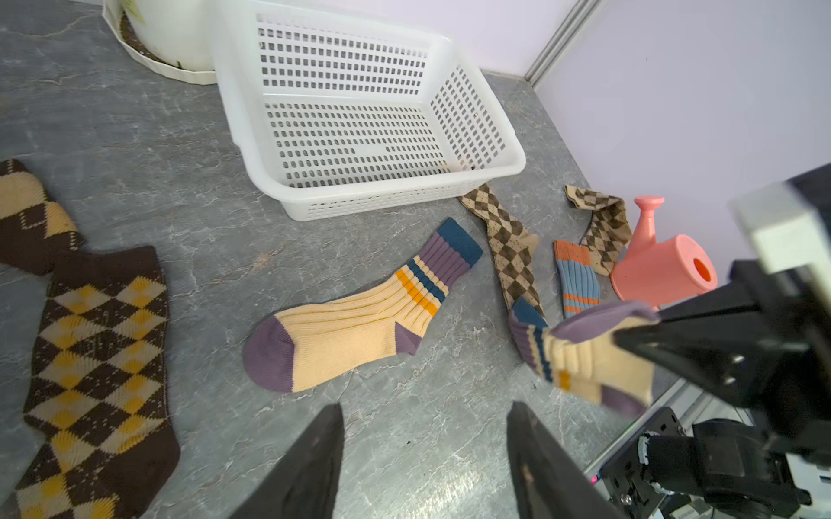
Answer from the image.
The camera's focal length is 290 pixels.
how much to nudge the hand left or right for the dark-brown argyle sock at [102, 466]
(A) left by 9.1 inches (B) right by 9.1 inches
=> (A)
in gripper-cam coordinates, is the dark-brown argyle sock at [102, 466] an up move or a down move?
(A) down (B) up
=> (A)
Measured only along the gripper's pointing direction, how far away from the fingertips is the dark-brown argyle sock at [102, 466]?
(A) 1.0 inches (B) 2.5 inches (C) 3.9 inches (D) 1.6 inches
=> (B)
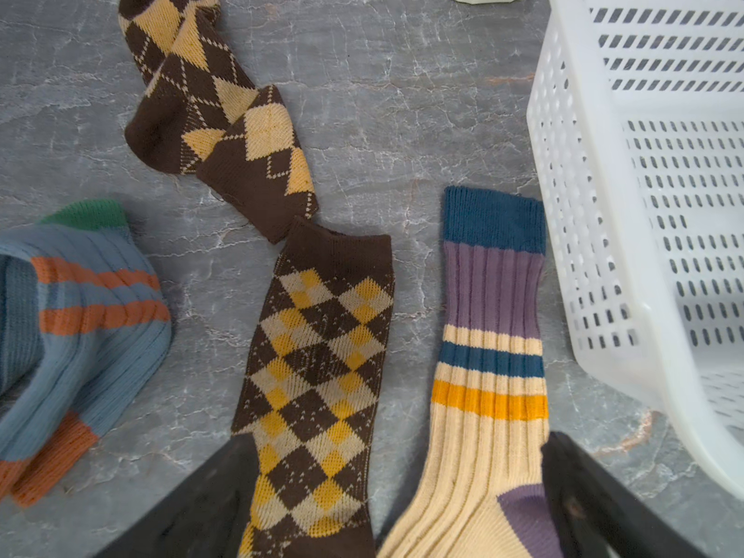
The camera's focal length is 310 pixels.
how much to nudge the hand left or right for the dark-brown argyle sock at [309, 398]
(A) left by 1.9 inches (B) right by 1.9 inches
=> (A)
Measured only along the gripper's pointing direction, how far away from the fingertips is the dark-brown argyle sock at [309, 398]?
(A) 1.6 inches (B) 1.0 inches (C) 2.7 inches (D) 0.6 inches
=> (C)
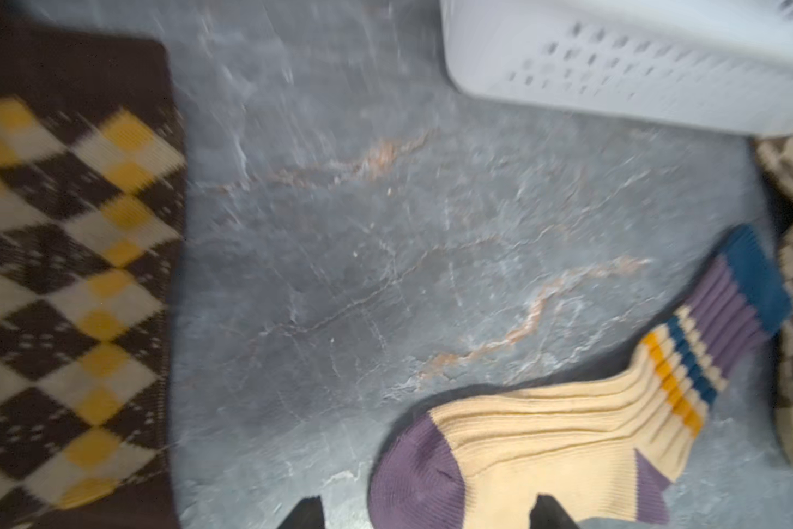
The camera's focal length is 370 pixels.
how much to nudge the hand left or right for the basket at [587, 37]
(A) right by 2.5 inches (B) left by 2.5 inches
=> (A)
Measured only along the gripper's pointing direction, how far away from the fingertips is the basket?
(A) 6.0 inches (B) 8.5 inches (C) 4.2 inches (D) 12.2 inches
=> (C)
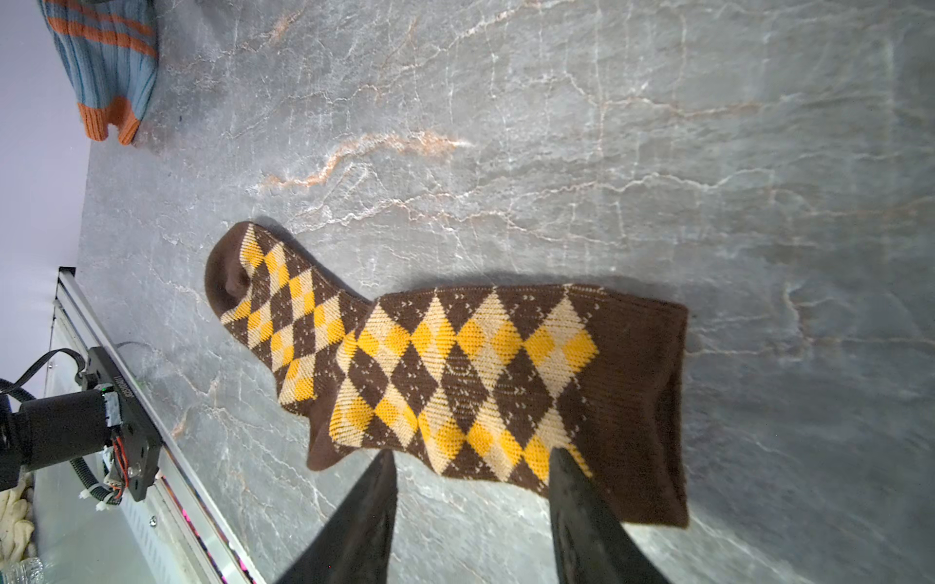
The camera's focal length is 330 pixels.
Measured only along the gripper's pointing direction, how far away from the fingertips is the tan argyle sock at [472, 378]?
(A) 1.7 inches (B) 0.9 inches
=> (A)
